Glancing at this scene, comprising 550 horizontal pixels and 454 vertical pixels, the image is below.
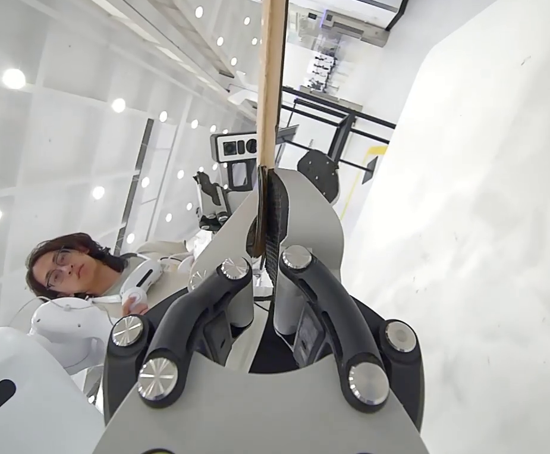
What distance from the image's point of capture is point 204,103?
5.869 metres

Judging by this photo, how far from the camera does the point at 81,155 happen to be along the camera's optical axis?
376.8 centimetres

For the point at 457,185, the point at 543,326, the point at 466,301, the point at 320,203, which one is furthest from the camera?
the point at 457,185

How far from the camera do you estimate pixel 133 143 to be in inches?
179.07

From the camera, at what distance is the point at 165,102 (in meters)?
4.831

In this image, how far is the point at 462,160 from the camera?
369 millimetres

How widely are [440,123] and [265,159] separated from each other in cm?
46.5

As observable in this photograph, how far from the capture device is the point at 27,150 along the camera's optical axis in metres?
3.081

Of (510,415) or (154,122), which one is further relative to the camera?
(154,122)

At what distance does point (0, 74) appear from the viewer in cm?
251.1

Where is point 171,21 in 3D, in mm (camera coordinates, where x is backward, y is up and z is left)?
(-4042, 3237, 1690)

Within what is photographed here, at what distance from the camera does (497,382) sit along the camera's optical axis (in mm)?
235

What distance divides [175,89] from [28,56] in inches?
98.68

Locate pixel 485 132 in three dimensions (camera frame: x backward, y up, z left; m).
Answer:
(-0.330, 0.115, -0.263)

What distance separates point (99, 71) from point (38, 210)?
1.963m

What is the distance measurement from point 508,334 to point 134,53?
506.5 centimetres

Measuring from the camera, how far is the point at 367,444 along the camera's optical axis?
5.5 centimetres

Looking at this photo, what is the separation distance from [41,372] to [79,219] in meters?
4.530

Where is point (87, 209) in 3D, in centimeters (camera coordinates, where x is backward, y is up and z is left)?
(-418.2, 24.7, 279.6)

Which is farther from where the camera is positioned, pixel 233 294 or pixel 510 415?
pixel 510 415

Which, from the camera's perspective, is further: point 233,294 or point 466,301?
point 466,301

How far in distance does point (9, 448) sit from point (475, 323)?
504 mm

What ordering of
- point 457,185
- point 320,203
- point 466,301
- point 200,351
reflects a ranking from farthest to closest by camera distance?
point 457,185
point 466,301
point 320,203
point 200,351
